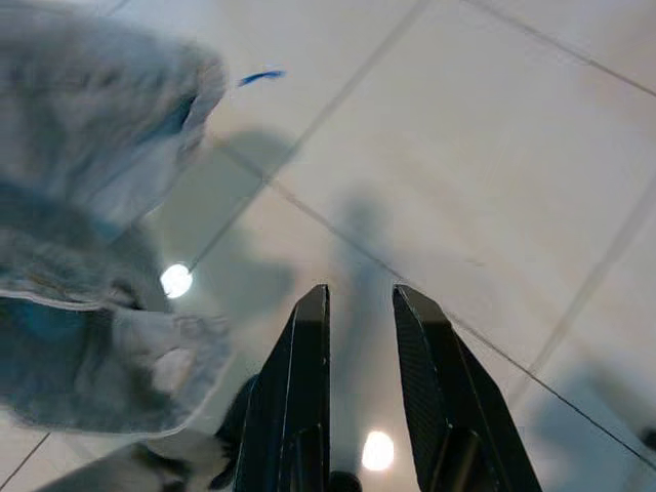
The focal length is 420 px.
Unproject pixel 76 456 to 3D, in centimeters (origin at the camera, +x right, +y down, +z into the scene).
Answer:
(-45.4, 38.7, 74.5)

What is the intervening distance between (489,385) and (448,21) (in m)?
1.00

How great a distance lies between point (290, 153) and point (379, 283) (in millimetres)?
330

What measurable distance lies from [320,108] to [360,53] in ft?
0.51

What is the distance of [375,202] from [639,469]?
0.61m

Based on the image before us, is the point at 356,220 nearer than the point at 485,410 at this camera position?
No

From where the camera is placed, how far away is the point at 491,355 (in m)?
0.74

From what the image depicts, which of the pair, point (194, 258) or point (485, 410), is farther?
point (194, 258)

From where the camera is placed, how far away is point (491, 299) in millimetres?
759

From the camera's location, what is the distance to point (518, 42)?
0.89m

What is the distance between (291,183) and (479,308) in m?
0.43

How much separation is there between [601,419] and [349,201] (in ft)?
1.87

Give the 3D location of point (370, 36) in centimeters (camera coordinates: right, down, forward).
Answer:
(9.1, -45.2, 92.0)

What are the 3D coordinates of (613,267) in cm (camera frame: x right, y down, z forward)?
(51.4, 4.7, 75.2)

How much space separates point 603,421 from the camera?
682 millimetres

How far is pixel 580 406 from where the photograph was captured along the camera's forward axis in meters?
0.69

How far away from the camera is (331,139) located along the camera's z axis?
2.857 ft

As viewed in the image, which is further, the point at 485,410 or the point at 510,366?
the point at 510,366

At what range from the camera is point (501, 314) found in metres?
0.75

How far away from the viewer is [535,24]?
0.90 metres

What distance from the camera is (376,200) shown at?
2.713 ft
